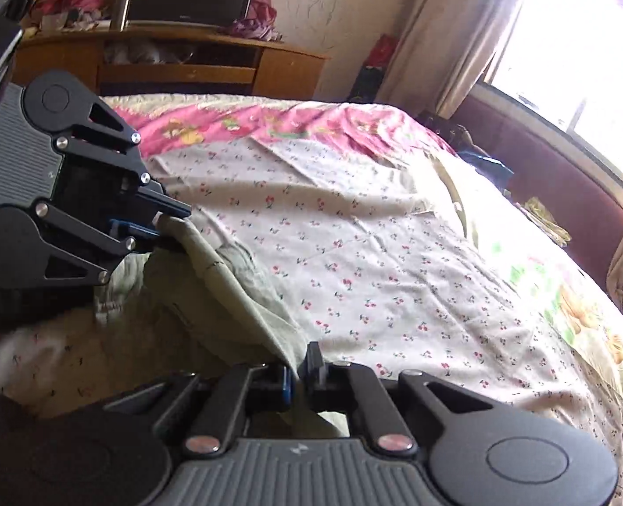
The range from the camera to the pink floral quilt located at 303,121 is 32.5 inches.
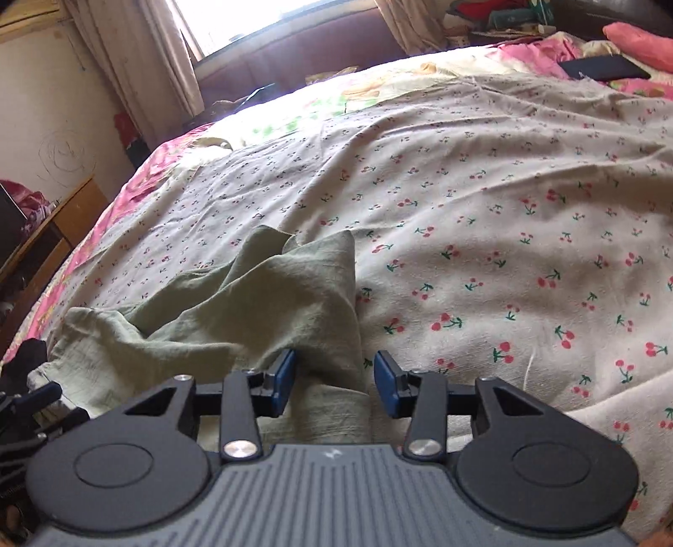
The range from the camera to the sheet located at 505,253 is 7.4 inches.
